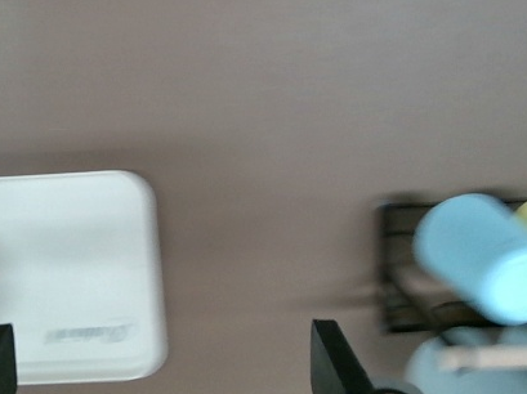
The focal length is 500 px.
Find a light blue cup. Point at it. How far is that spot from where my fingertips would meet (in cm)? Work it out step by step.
Where the fingertips would meet: at (166, 330), depth ≈ 16.4 cm
Light blue cup: at (472, 245), depth ≈ 36.1 cm
Ahead = object depth - fingertip depth = 36.1 - 16.4 = 19.7 cm
Right of the fingertips ≈ 21.0 cm
Down from the fingertips ≈ 1.3 cm
Distance = sqrt(ahead^2 + right^2 + down^2) = sqrt(19.7^2 + 21.0^2 + 1.3^2) = 28.8 cm
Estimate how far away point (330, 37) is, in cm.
47.8
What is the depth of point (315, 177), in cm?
49.4
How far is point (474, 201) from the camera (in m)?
0.402
